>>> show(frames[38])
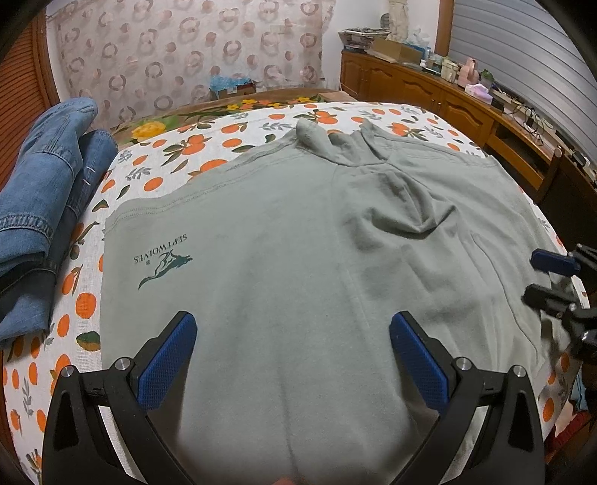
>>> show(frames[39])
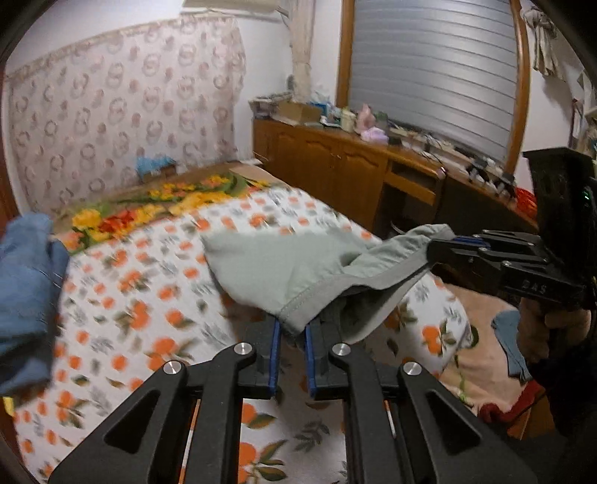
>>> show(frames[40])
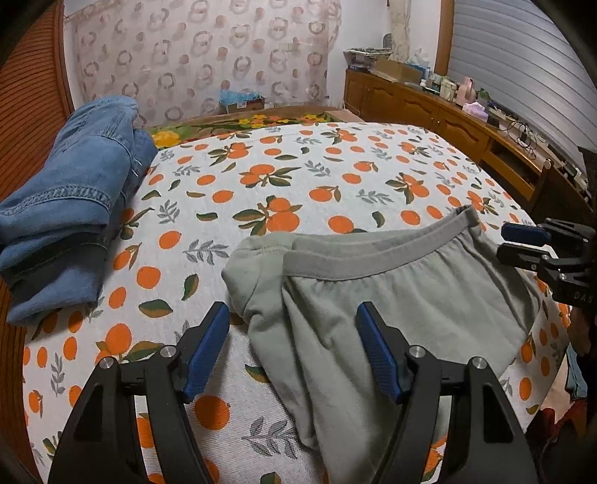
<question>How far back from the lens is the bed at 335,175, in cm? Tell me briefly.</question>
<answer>The depth is 23.5 cm.</answer>
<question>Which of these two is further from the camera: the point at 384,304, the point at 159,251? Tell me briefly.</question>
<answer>My answer is the point at 159,251.</answer>
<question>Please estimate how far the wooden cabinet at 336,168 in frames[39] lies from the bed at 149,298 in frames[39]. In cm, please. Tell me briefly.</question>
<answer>The distance is about 149.1 cm.</answer>
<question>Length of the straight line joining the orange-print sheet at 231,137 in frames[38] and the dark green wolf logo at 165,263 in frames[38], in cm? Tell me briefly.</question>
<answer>They're about 16.4 cm apart.</answer>
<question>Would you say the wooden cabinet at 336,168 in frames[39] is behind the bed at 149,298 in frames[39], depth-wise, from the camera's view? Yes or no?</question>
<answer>yes</answer>
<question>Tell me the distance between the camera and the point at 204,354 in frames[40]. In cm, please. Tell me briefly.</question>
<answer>8.2 cm or so.</answer>
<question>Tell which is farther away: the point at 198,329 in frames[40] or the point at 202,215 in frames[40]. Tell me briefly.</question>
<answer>That's the point at 202,215 in frames[40].</answer>
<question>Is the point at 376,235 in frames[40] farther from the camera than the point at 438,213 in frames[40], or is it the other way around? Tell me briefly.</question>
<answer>That's the point at 438,213 in frames[40].</answer>
